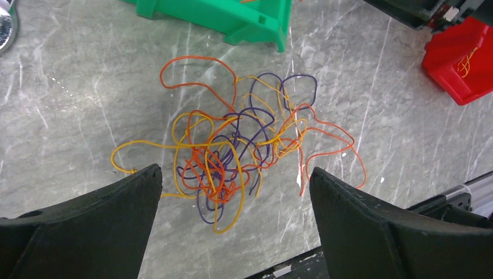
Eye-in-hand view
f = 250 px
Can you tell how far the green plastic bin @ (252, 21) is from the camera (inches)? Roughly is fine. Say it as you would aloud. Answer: eight inches
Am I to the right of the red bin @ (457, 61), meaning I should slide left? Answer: no
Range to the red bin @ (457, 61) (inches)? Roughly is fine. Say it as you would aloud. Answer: fifteen inches
